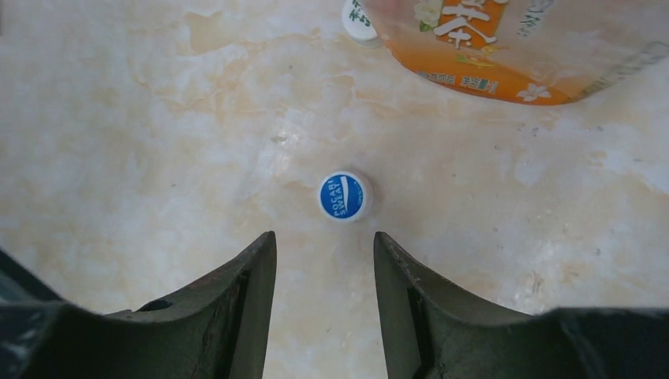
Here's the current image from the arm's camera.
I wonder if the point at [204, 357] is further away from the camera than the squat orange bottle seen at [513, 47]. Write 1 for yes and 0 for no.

0

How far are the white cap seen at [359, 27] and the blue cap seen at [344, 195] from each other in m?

0.094 metres

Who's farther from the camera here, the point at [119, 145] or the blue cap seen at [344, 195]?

the point at [119, 145]

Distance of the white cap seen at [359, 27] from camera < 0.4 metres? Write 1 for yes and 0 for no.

1

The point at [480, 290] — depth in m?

0.185 metres

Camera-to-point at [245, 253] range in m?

0.118 metres

